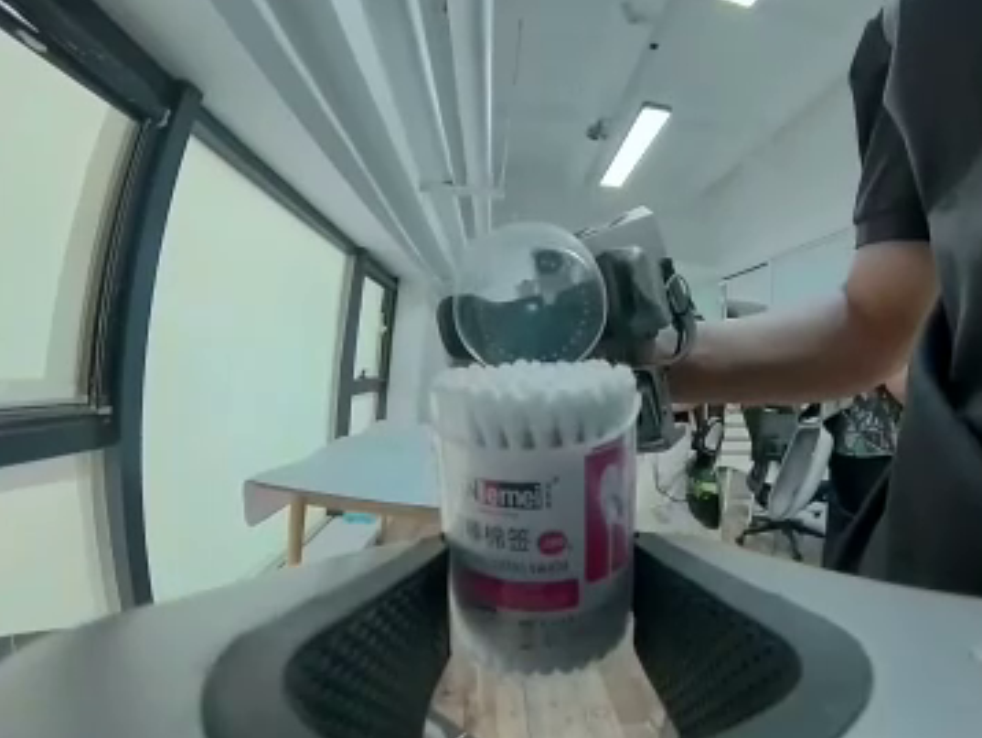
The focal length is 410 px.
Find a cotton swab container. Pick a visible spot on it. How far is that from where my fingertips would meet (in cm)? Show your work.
Where the fingertips would meet: at (567, 528), depth: about 11.0 cm
Cotton swab container: at (536, 443), depth: about 8.5 cm
Forward = object depth - fingertip depth = 8.5 - 11.0 = -2.5 cm
Right of the fingertips: about -0.9 cm
Down from the fingertips: about -3.1 cm
Straight-line distance = sqrt(forward^2 + right^2 + down^2) = sqrt((-2.5)^2 + (-0.9)^2 + (-3.1)^2) = 4.1 cm
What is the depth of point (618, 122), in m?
3.158
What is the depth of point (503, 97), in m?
3.069
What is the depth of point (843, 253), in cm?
290.4
